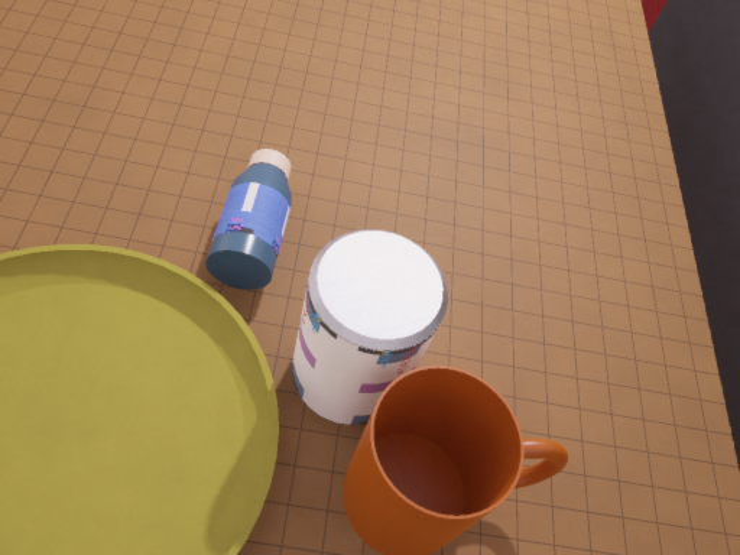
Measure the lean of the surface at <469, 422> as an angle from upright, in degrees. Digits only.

1

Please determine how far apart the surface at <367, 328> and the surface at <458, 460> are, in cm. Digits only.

12

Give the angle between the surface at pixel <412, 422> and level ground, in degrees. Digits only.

89

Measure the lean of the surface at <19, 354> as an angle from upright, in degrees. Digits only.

90

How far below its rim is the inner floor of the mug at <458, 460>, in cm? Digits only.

9

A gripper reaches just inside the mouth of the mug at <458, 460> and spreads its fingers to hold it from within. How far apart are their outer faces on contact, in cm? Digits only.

7

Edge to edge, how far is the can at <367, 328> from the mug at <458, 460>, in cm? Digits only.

1

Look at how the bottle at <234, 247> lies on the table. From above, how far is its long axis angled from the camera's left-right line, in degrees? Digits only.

82

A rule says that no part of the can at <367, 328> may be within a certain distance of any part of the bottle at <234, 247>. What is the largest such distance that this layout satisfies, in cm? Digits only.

4

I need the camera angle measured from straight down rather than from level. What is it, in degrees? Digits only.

35

